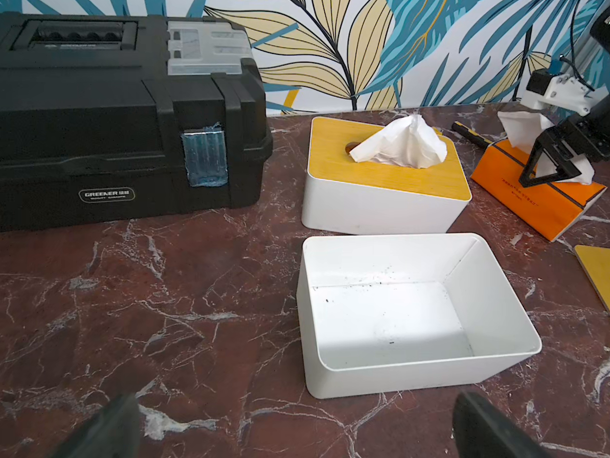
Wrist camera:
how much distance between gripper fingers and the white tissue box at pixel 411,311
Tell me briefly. About 35.4 centimetres.
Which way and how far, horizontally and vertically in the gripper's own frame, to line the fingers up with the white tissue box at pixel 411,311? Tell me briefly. Move 14.6 centimetres right and 19.5 centimetres down.
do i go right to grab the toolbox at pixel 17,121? No.
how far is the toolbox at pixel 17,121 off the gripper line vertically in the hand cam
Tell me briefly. 2.5 centimetres up in the tool frame.
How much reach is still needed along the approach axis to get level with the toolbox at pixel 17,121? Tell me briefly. Close to 25.8 centimetres.
